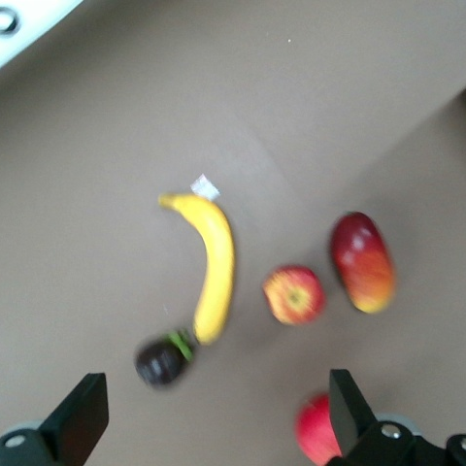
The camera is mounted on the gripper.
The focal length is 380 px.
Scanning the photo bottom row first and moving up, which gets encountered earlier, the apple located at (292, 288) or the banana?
the apple
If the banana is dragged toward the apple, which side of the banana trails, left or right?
left
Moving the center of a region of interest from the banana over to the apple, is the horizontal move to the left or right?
right
